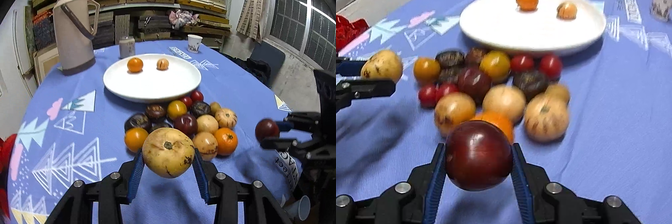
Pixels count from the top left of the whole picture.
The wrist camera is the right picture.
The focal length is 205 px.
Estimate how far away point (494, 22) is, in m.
0.374
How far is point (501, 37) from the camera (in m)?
0.329
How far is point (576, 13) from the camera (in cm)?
32.9
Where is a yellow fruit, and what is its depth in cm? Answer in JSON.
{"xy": [381, 67], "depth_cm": 17.5}
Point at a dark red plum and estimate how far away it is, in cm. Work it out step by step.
Position in the image: (479, 155)
Edge pixels: (446, 155), (512, 155)
Size in the image = 512 - 446 = 66 px
True size: about 3.5 cm
Distance = focal length * true size / size in the image = 205 * 3.5 / 66 = 10.9 cm
